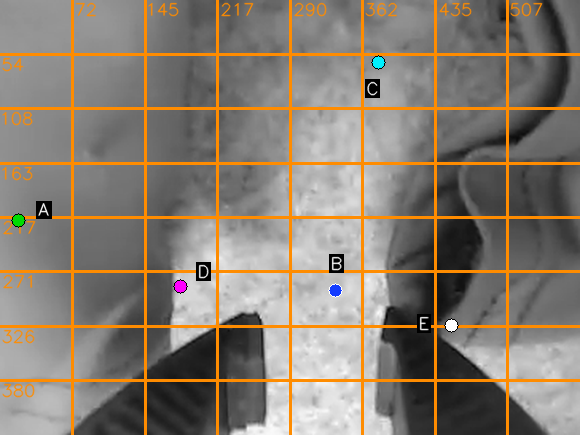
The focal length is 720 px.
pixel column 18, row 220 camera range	3.3 inches.
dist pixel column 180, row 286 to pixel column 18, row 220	2.2 inches.
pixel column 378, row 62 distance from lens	4.6 inches.
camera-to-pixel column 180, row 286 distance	5.4 inches.
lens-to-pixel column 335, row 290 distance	5.6 inches.
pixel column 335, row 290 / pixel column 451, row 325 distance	0.9 inches.
